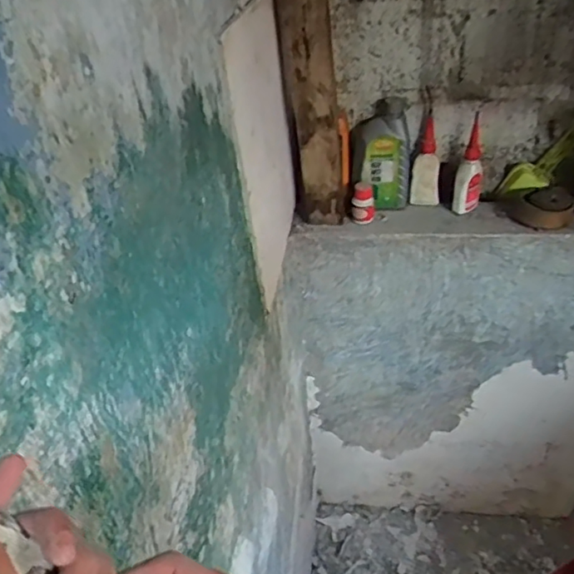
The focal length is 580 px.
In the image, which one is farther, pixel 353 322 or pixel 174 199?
pixel 353 322

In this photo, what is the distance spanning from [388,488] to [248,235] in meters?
1.026

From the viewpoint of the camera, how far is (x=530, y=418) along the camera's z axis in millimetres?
1312

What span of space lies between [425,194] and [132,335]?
32.80 inches

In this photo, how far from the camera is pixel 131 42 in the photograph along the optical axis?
44.4cm

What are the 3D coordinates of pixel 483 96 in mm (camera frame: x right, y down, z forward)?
(348, -336, 1027)

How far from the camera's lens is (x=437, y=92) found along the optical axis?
1.053m

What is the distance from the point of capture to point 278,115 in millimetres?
952

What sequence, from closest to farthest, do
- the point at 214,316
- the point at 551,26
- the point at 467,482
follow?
the point at 214,316 → the point at 551,26 → the point at 467,482

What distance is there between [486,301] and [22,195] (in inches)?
38.76

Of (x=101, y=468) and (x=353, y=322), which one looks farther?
(x=353, y=322)

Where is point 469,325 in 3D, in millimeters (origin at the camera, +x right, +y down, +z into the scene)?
(370, 78, 1176)

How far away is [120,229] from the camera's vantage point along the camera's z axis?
420mm

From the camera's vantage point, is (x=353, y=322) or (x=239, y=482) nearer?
(x=239, y=482)

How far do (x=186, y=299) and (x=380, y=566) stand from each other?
1.248 metres

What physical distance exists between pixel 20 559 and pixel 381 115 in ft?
3.123

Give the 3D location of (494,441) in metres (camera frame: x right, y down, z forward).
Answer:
(0.494, 0.367, 1.380)

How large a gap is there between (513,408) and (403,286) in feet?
1.400

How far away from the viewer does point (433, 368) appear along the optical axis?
1264 millimetres

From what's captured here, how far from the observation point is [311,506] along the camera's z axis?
1587mm

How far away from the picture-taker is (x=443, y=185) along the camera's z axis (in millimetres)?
1149

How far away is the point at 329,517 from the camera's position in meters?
1.607

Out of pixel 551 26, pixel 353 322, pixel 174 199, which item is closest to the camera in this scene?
pixel 174 199
